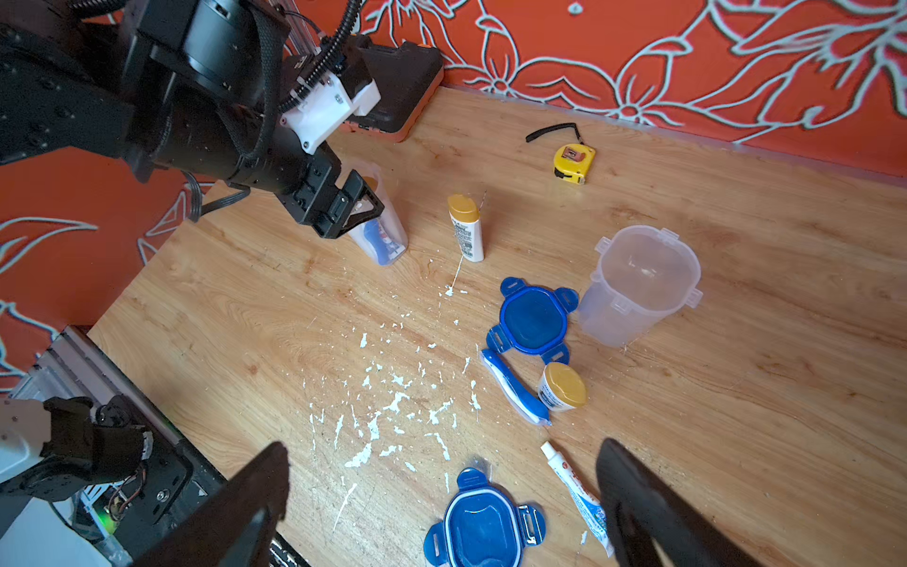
Fingertips to the blue lid @ <530, 329>, what's the distance? Use cm.
33.8 cm.
If you want to line up with the bottle @ <461, 205>, is it a left or a right move?
Right.
Where is the tube @ <587, 502> left-right relative to the gripper fingers, and how far? Use cm.
Right by 14.4 cm.
What is the remaining forward travel for the fingers to reach the bottle @ <461, 205>? Use cm.
30.6 cm.
7.6 cm forward along the gripper axis — would that still leave it short of the tube @ <587, 502>? True or false?
True.
